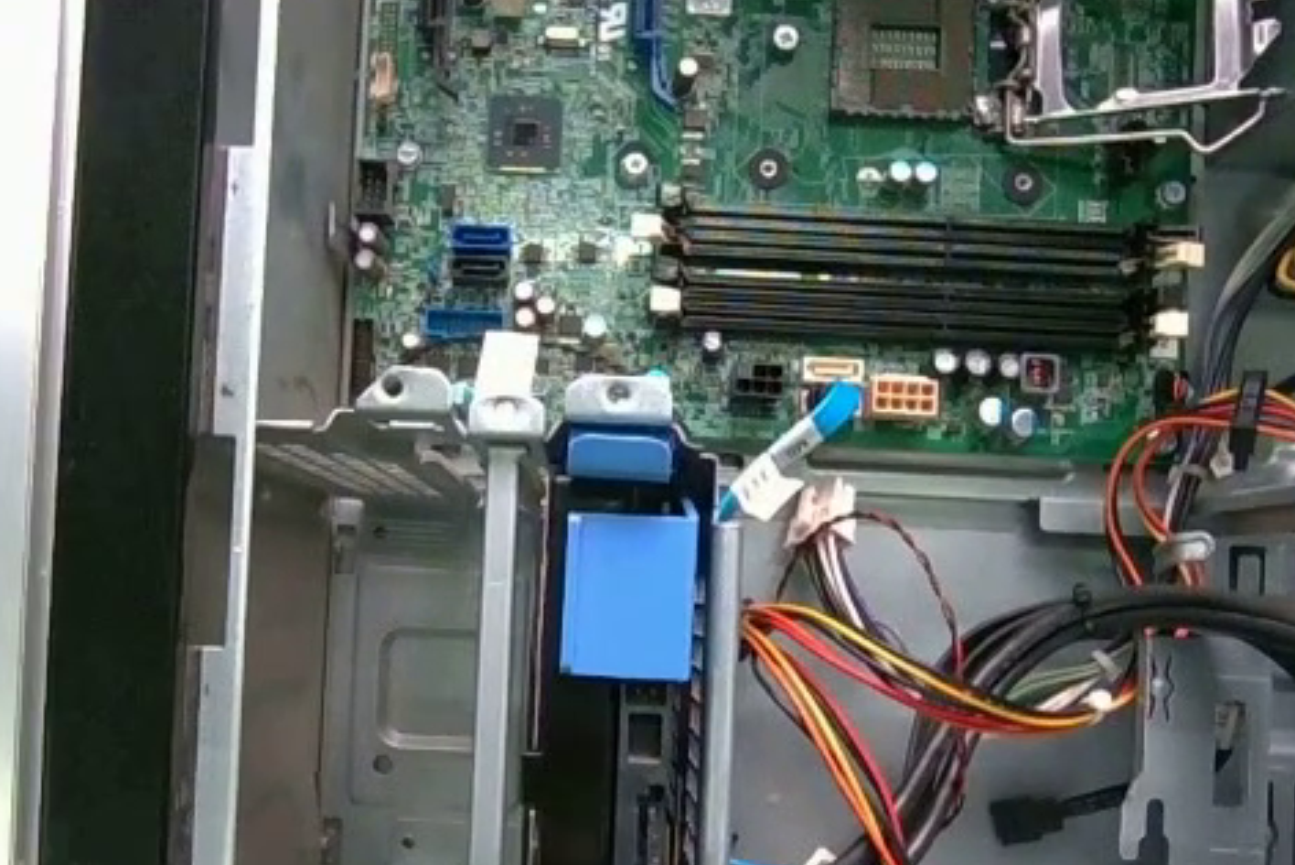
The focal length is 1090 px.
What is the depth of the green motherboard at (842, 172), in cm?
31.6
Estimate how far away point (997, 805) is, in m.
0.326
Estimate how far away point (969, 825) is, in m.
0.327
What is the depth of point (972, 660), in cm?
28.1
